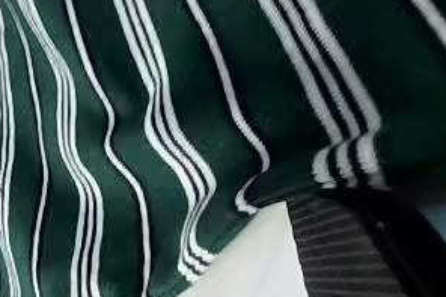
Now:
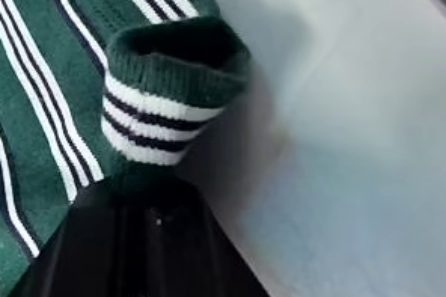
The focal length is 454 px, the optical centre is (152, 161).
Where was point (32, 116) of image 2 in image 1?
[253, 4]
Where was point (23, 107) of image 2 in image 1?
out of view
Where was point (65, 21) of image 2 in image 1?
out of view
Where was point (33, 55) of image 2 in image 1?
out of view
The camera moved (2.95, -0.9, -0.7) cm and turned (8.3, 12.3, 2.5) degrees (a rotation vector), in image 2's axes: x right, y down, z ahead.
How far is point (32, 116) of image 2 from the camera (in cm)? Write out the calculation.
Match in image 1: (253, 4)
Lens distortion: small
With the camera's turn undone = (253, 4) rotated by (-8.3, -12.3, -2.5) degrees = (147, 75)
Disparity in x = 147 - 32 = 115 px
Pixels from centre = 147 - 152 = -5 px
Depth = (focal length · move right - pixels from centre · move ahead) / disparity = (454 · 2.95 - (-5) · (-0.7)) / 115 = (1339.3 - 3.5) / 115 = 1335.8 / 115 = 11.6 cm
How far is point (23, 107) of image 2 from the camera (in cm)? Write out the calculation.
Match in image 1: out of view, so can't triangulate
Depth by eye ≈ 12.0 cm
